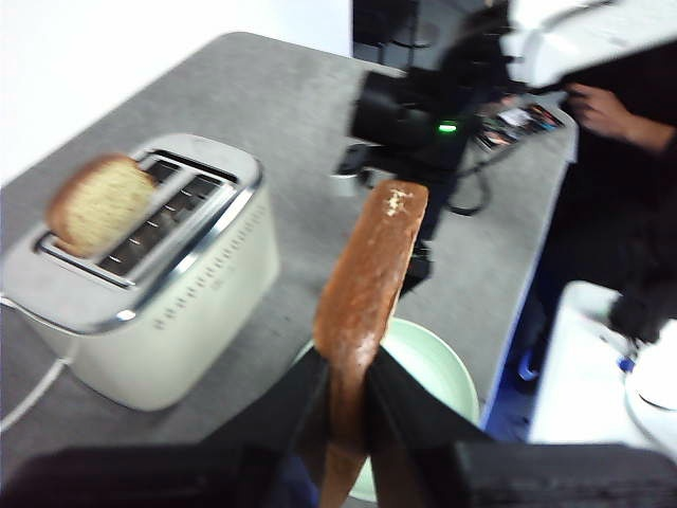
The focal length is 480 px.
In this image, which is closer: the plate at (424, 355) or the bread at (104, 198)? Use a full sentence.

Of the bread at (104, 198) and the plate at (424, 355), the one nearer the lens is the bread.

How long is the bread at (104, 198), measured along its longest visible side, in inches? Round it. Use a full sentence.

The physical length of the bread at (104, 198) comes to roughly 4 inches.

